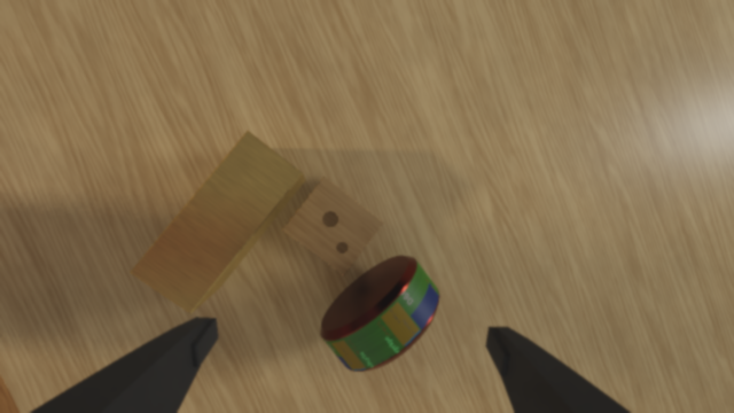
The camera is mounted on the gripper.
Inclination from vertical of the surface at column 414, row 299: 59 deg
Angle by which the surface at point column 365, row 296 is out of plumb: 0 deg
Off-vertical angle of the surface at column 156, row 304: 90 deg
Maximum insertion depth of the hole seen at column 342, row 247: 4 mm
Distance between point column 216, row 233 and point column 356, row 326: 100 mm
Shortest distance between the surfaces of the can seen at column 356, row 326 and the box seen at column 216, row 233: 73 mm
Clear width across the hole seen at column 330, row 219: 13 mm
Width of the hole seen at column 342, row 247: 9 mm
